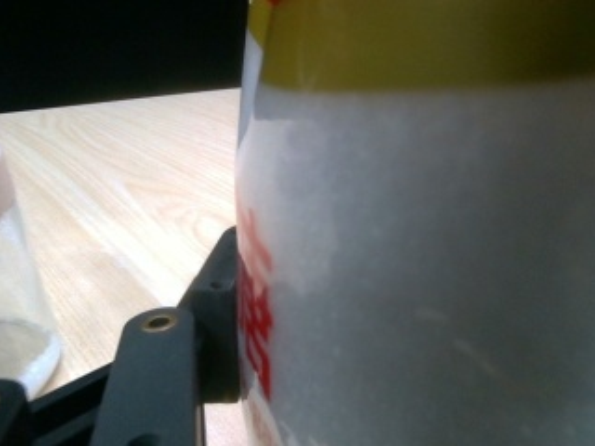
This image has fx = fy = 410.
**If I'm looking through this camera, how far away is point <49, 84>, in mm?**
664

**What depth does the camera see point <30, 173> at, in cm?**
36.4

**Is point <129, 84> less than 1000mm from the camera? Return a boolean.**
true

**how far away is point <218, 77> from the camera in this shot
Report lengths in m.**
0.802

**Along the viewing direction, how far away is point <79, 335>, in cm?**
19.7

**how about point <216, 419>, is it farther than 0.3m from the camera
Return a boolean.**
false

